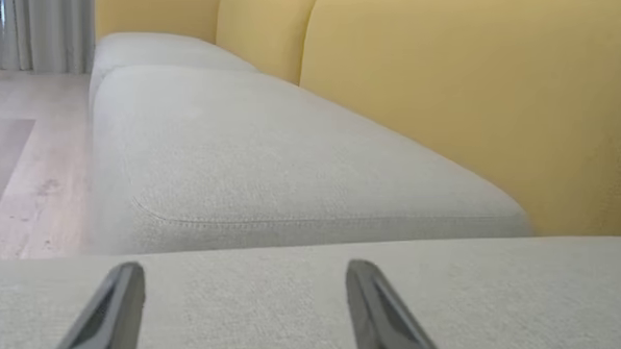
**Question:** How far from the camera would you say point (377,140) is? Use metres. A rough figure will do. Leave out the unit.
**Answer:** 0.9

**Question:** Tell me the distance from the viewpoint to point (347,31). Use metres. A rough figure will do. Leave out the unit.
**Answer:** 1.4

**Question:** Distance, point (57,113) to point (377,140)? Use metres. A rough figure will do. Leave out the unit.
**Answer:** 1.9

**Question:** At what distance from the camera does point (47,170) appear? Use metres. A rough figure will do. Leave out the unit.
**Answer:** 1.5

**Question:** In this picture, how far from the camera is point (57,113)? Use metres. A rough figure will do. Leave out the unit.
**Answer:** 2.2

